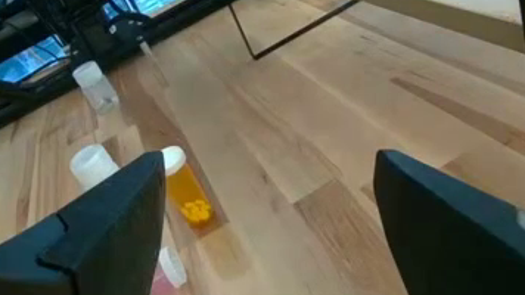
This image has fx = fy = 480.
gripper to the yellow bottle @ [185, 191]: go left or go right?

Hmm, left.

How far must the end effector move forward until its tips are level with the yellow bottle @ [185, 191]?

Roughly 19.9cm.

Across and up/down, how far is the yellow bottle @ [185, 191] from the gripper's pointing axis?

Shift 4.5cm to the left and 13.3cm down.

